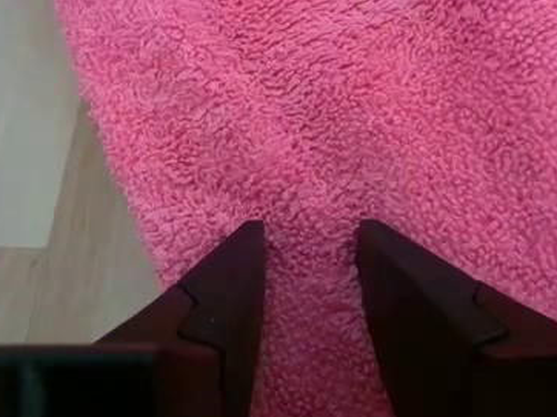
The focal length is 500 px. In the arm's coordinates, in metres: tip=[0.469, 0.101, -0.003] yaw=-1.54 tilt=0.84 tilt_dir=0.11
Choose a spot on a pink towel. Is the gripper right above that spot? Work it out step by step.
Pink towel: at (379, 45)
Going straight down, the gripper lands at: (319, 241)
Gap right in the image ≈ 0.018 m
Gap up in the image ≈ 0.050 m
Image right, in the arm's axes = (cos(yaw), sin(yaw)) = (cos(-1.54), sin(-1.54)) = (0.031, -1.000)
Image up, in the arm's axes = (-sin(yaw), cos(yaw)) = (1.000, 0.031)
Move = gap right · image right + gap up · image up = 0.018 · (0.031, -1.000) + 0.050 · (1.000, 0.031) = (0.051, -0.016) m
Target = tip + move = (0.469, 0.101) + (0.051, -0.016) = (0.520, 0.085) m
Length of the move = √(0.051² + (-0.016)²) = 0.053 m
Lined up (within 0.02 m)? 0.053 ≥ 0.02, so no
